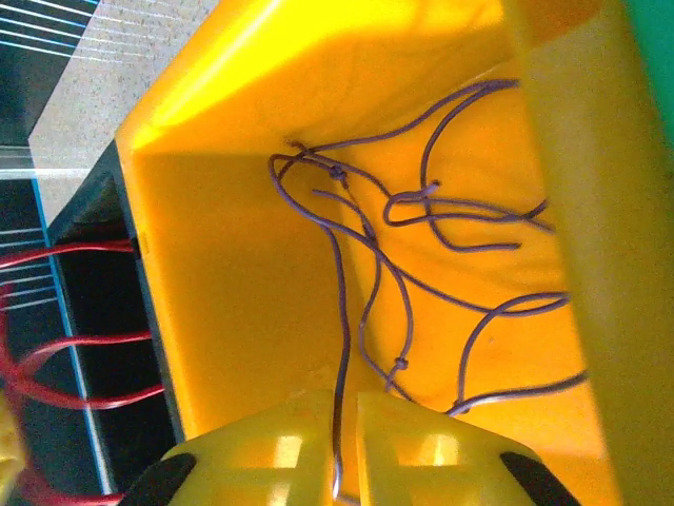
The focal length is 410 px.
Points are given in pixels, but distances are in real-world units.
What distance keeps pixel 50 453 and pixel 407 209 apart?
0.732 m

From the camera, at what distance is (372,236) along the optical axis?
158mm

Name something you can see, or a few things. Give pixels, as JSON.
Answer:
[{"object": "yellow bin", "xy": [232, 295]}]

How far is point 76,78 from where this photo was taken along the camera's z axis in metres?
0.383

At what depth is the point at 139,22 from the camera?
0.894ft

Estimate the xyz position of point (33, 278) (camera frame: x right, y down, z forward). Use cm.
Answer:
(-46.7, 3.3, 62.4)

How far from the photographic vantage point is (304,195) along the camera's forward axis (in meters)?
0.159

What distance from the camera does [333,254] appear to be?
0.537ft

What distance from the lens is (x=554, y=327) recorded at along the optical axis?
0.117 meters

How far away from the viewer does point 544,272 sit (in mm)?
117

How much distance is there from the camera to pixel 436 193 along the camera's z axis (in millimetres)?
137

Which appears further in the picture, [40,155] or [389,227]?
[40,155]

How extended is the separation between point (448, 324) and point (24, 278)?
0.699m

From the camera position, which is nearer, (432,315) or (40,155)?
(432,315)

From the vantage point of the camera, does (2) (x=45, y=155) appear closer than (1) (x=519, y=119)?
No

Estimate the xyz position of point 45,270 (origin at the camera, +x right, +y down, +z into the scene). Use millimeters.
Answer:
(-455, 20, 634)

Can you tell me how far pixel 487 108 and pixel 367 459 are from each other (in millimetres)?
103
